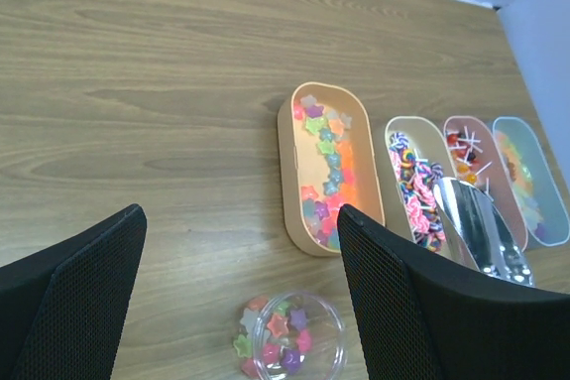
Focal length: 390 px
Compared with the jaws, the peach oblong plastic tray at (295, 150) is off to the right.
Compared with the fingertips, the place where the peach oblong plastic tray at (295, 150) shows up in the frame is higher.
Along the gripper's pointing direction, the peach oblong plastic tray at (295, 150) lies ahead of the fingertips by 18 centimetres.
